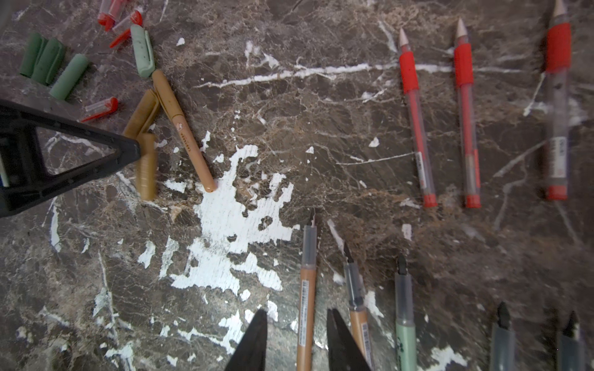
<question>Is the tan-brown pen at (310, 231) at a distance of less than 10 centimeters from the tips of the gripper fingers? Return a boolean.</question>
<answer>true</answer>
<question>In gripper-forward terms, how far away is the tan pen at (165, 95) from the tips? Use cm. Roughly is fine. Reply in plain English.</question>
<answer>That'd be 16 centimeters.</answer>
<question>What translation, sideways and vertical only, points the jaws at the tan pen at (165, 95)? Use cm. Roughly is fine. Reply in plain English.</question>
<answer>Translate 13 centimeters left and 7 centimeters up.</answer>
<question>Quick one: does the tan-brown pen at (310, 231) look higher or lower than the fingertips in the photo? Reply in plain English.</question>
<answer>The tan-brown pen at (310, 231) is higher in the photo.</answer>
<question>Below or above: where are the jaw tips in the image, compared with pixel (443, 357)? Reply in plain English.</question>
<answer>In the image, the jaw tips are above pixel (443, 357).</answer>
